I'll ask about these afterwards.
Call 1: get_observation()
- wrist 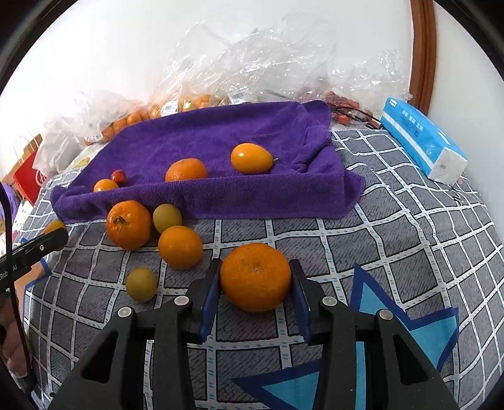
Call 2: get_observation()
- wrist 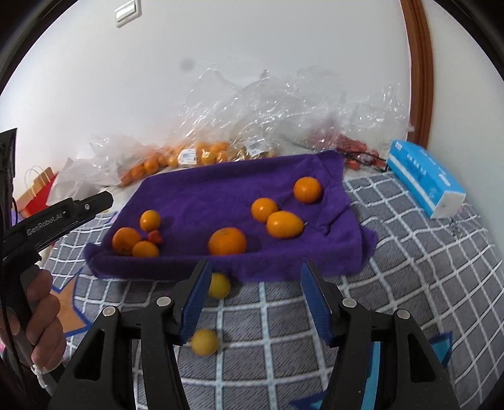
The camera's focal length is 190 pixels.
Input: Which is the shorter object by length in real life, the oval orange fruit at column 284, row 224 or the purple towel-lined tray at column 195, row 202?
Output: oval orange fruit
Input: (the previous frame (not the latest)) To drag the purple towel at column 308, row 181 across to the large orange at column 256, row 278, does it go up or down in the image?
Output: down
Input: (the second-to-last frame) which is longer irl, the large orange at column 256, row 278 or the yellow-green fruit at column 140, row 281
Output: large orange
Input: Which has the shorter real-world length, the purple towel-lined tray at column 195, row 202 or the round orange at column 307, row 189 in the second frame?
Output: round orange
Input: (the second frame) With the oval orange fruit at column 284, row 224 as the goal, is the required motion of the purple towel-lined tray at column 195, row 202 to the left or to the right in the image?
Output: right
